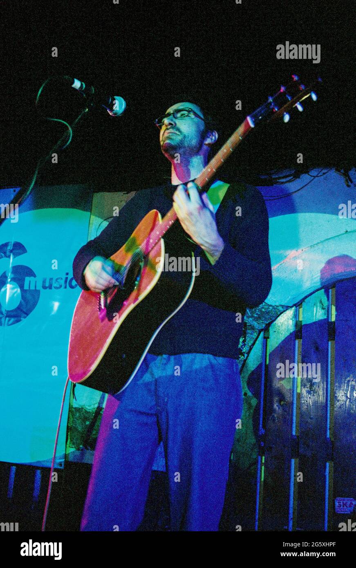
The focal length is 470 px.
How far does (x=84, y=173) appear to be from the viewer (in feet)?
10.6

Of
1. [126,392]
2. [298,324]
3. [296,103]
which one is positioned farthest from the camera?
[298,324]

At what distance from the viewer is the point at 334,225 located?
2.72 metres

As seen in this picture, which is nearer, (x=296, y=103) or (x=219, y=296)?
(x=296, y=103)

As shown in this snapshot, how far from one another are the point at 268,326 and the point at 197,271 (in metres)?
0.66

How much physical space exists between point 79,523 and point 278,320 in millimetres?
1628

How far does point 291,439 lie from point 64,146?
1.95m

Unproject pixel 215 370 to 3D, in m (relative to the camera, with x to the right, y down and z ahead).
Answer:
(0.18, 0.42, 2.29)

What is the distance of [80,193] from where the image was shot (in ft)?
10.7

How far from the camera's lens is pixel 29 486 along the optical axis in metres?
2.95

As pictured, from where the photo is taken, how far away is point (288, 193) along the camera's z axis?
2.84m

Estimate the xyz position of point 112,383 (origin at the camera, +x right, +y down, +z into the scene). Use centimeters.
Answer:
(-32, 49, 229)

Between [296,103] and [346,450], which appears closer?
[296,103]

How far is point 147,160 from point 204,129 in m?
0.59

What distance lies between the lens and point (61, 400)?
2961 mm

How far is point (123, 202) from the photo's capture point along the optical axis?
3123mm

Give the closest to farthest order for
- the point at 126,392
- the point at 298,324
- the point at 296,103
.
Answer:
1. the point at 296,103
2. the point at 126,392
3. the point at 298,324

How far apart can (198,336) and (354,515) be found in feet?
4.06

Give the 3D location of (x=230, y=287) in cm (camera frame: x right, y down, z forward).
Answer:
(25, 2, 222)

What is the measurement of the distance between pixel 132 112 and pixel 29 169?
93cm

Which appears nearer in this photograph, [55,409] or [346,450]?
[346,450]

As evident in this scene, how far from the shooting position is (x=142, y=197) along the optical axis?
8.91ft

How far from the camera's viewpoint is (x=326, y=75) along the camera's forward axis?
8.32 feet
